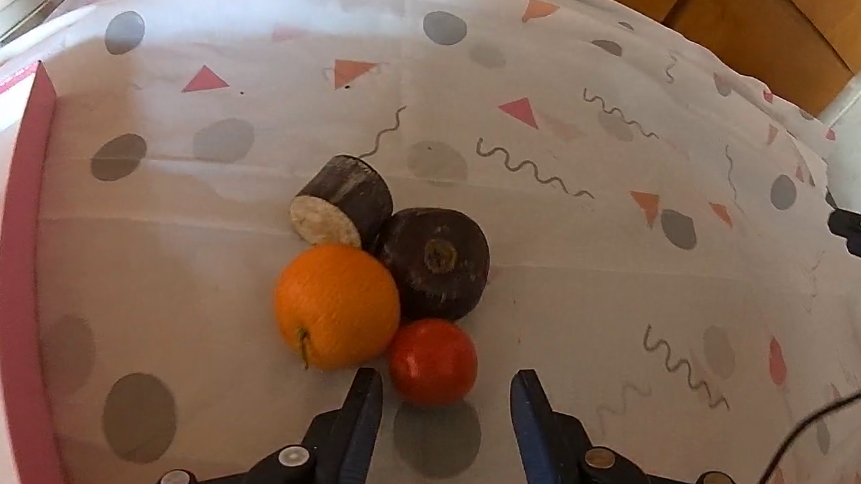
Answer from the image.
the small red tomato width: 28 mm.
